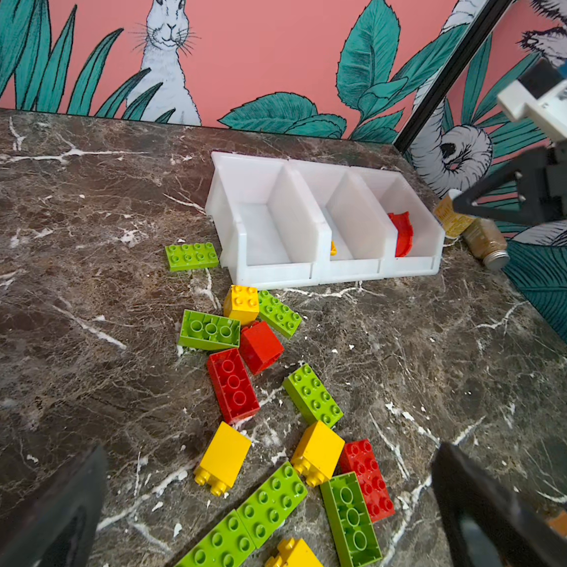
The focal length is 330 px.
From the camera's view, which side of the green brick located at (352, 530) should I push, left or right, to slide it away from the yellow lego located at (227, 451)?
a. left
b. right
a. left
Someone meant to say 'the left one' of the yellow brick located at (240, 307) and the green brick located at (352, 530), as the camera sees them, but said 'the right one' by mistake. Which did they intend, the green brick located at (352, 530) or the yellow brick located at (240, 307)?
a. the yellow brick
b. the green brick
a. the yellow brick
Working up from the photo's lower edge, would the yellow lego located at (227, 451) be met sooner than the yellow brick located at (240, 307)?
a. no
b. yes
b. yes
